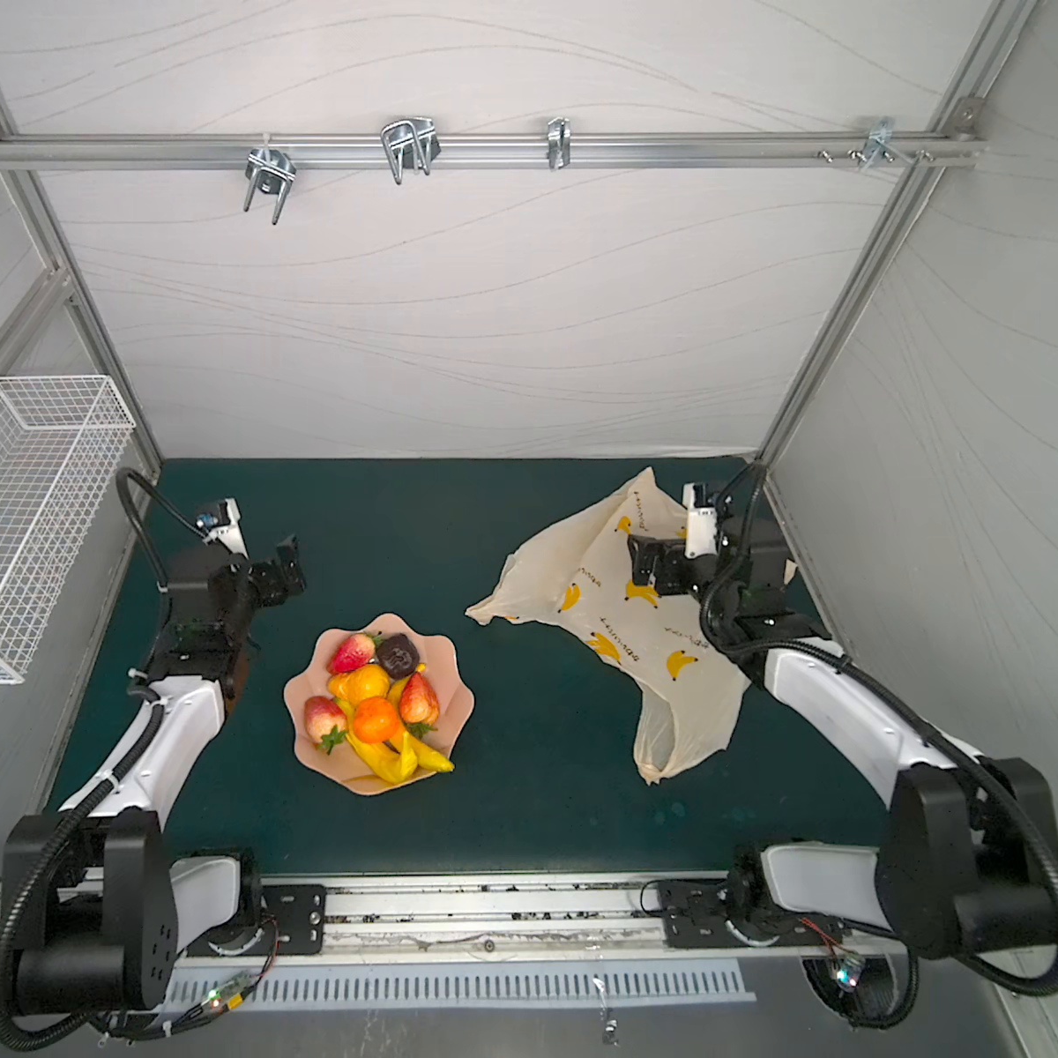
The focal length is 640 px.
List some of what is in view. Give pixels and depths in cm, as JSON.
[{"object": "dark brown mangosteen fruit", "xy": [398, 655], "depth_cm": 89.6}, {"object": "yellow mango fruit", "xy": [369, 681], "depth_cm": 88.0}, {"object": "orange fruit", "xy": [375, 719], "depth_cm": 83.0}, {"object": "red peach", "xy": [325, 720], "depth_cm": 84.4}, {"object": "pink wavy fruit plate", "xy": [381, 714], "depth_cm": 83.6}, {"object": "small metal bracket", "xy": [559, 150], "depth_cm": 80.4}]
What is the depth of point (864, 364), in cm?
101.1
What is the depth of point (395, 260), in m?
0.962
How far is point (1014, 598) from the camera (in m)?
0.749
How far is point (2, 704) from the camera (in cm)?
82.5
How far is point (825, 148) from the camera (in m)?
0.809
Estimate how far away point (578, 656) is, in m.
0.957
